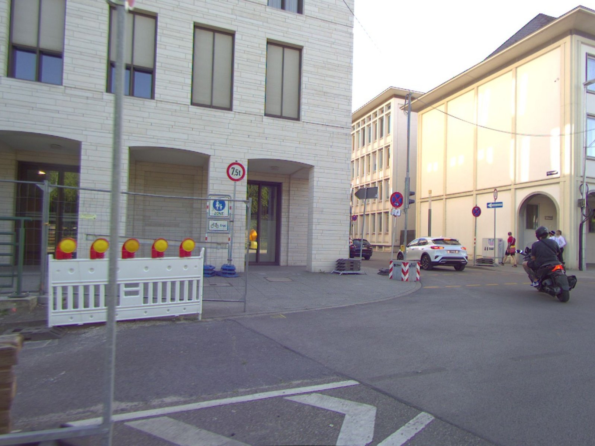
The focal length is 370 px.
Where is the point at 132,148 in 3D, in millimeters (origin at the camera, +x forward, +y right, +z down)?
(12305, -5461, -2377)

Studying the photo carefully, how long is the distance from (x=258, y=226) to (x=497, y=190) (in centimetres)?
1470

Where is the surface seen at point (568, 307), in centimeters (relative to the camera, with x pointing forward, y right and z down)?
(734, 554, 166)

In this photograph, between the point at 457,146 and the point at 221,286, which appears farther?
the point at 457,146

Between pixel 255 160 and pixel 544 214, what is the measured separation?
18.2 meters

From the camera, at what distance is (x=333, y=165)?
1327 centimetres

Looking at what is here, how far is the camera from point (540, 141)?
740 inches

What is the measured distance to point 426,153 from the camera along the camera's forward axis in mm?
27498

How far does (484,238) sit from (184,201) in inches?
674

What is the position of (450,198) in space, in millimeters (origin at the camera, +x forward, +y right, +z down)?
(24912, 10518, -1618)

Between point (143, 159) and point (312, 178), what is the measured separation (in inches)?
251

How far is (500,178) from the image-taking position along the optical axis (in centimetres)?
2107

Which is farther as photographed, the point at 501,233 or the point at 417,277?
the point at 501,233

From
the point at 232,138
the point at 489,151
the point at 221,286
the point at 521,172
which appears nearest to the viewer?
the point at 221,286

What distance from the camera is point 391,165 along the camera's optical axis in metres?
35.7

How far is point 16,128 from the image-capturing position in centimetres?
1019

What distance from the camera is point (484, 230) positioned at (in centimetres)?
2204

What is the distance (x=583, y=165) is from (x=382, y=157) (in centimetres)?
2052

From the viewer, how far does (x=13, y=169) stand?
496 inches

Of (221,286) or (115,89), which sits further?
(221,286)

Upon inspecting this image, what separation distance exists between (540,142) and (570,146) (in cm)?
157

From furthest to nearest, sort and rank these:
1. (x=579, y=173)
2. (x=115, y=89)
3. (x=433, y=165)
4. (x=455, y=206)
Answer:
(x=433, y=165) > (x=455, y=206) > (x=579, y=173) > (x=115, y=89)

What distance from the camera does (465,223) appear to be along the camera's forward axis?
23516 mm
